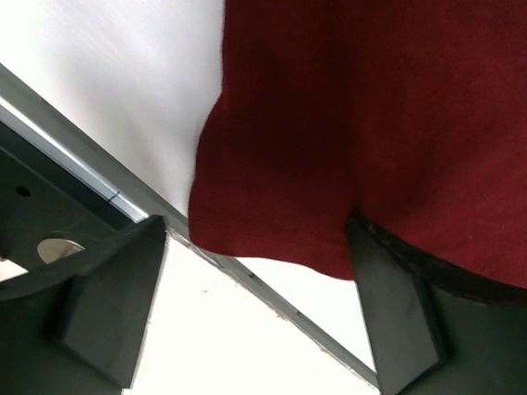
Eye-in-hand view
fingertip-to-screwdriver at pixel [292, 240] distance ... no screwdriver in view
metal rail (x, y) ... [52, 133]
